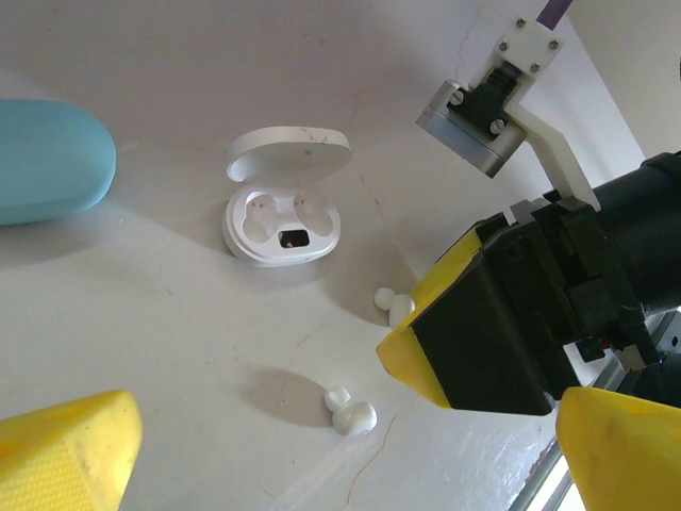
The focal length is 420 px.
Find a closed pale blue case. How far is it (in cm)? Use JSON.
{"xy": [43, 160], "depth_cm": 14.6}
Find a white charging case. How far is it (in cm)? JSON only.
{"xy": [282, 218], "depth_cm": 19.8}
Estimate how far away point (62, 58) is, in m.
0.185
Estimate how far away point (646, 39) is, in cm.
52.0
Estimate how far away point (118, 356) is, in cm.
16.2
